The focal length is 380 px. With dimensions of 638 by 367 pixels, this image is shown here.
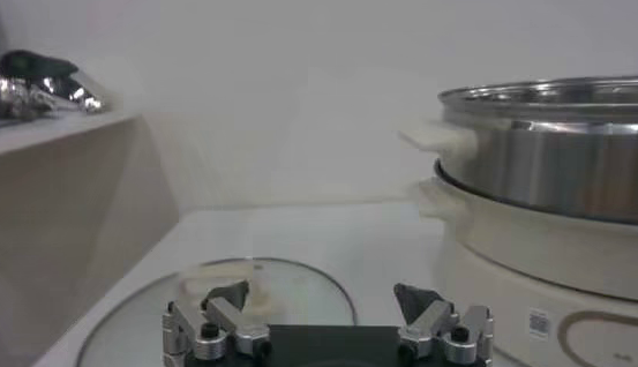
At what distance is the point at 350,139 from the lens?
0.716 m

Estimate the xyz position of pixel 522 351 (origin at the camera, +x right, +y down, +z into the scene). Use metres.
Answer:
(0.167, 0.138, 0.308)

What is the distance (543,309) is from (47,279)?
981 millimetres

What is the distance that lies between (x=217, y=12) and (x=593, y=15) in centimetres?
62.3

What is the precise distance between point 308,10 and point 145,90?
334 mm

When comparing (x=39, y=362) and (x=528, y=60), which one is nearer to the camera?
(x=39, y=362)

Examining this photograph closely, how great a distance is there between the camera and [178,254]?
582mm

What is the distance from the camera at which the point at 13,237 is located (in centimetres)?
81.8

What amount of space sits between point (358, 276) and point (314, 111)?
0.338 metres

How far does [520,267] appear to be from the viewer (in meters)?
0.289

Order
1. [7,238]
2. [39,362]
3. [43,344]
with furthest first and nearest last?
1. [43,344]
2. [7,238]
3. [39,362]

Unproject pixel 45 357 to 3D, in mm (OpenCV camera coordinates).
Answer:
(-288, 182, 383)

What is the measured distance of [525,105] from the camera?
0.866ft

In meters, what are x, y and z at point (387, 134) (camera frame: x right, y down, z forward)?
(0.126, -0.090, 0.711)

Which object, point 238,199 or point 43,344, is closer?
point 238,199

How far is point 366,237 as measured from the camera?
1.940 feet

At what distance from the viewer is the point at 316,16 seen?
2.164 ft

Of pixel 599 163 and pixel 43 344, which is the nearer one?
pixel 599 163

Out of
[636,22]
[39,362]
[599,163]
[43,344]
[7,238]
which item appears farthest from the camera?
[43,344]

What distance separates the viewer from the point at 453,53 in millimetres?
666

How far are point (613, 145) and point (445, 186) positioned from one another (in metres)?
0.142

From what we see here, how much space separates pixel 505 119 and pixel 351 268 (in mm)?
294

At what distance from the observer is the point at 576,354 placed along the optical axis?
27.8cm
